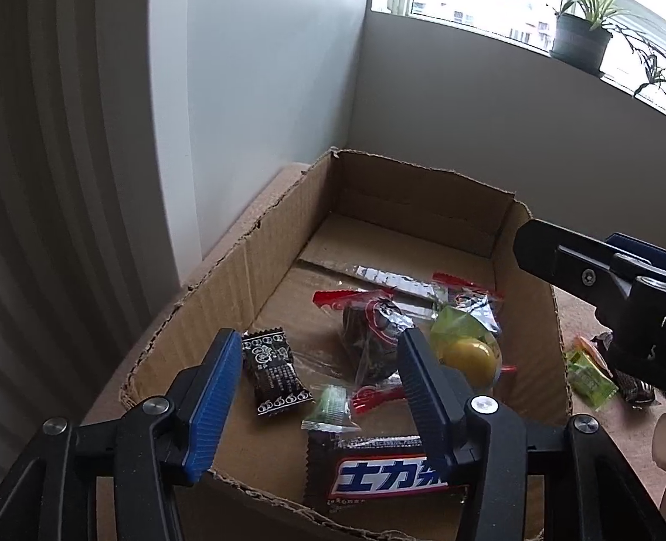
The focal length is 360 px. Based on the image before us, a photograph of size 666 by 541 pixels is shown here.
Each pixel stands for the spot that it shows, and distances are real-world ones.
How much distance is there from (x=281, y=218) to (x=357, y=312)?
0.245 ft

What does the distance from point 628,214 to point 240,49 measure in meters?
0.970

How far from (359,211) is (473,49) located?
22.30 inches

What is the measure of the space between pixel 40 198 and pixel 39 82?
9.3 centimetres

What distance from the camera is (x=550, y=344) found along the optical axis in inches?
6.17

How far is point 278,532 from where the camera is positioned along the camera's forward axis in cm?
12.5

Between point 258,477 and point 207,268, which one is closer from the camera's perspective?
point 258,477

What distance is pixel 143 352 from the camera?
119 millimetres

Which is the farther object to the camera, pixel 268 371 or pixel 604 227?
pixel 604 227

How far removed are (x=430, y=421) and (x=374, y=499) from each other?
2.73 inches

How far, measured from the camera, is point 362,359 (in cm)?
18.8

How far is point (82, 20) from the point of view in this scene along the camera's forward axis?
0.402 feet

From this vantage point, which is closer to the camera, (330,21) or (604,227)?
(330,21)

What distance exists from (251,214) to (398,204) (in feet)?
0.434

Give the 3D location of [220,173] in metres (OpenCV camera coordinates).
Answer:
(-0.088, -0.075, 0.264)

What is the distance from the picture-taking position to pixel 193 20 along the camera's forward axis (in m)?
0.160

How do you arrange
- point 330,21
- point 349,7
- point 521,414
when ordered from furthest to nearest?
1. point 349,7
2. point 330,21
3. point 521,414

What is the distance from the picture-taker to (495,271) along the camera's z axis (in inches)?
10.87

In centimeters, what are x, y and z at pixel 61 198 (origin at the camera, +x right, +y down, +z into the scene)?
(-21.0, -5.2, 21.8)

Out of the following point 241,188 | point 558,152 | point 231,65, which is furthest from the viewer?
point 558,152

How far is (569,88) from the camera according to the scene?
58.7 cm

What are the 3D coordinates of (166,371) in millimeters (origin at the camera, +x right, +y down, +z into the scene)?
(-68, 42, 133)

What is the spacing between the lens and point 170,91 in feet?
0.528
